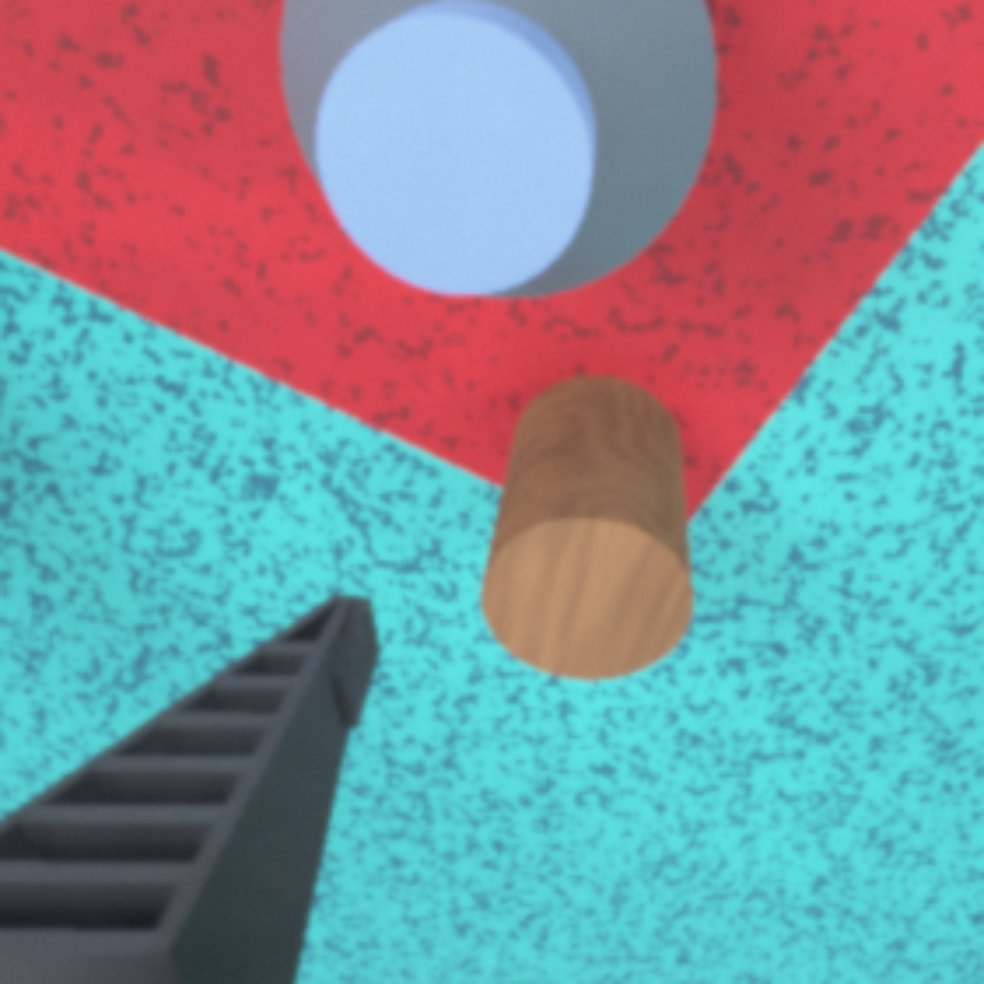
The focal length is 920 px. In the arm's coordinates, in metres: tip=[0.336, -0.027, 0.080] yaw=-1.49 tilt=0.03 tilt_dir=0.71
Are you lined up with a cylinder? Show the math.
Cylinder: at (590, 534)
Spot straight below the gripper: (664, 269)
Gap right in the picture ≈ -0.018 m
Gap up in the picture ≈ -0.036 m
Picture right, in the arm's axes = (cos(yaw), sin(yaw)) = (cos(-1.49), sin(-1.49)) = (0.081, -0.997)
Picture up, in the arm's axes = (-sin(yaw), cos(yaw)) = (0.997, 0.081)
Move = gap right × picture right + gap up × picture up = -0.018 × (0.081, -0.997) + (-0.036) × (0.997, 0.081) = (-0.037, 0.015) m
Target = tip + move = (0.336, -0.027) + (-0.037, 0.015) = (0.299, -0.012) m
Length of the move = √((-0.037)² + 0.015²) = 0.040 m
Lined up (within 0.02 m)? 0.040 ≥ 0.02, so no
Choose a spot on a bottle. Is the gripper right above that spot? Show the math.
Bottle: at (477, 99)
Spot straight below the gripper: (664, 269)
Gap right in the picture ≈ -0.026 m
Gap up in the picture ≈ 0.066 m
Picture right, in the arm's axes = (cos(yaw), sin(yaw)) = (cos(-1.49), sin(-1.49)) = (0.081, -0.997)
Picture up, in the arm's axes = (-sin(yaw), cos(yaw)) = (0.997, 0.081)
Move = gap right × picture right + gap up × picture up = -0.026 × (0.081, -0.997) + 0.066 × (0.997, 0.081) = (0.064, 0.031) m
Target = tip + move = (0.336, -0.027) + (0.064, 0.031) = (0.400, 0.004) m
Length of the move = √(0.064² + 0.031²) = 0.071 m
Lined up (within 0.02 m)? 0.071 ≥ 0.02, so no
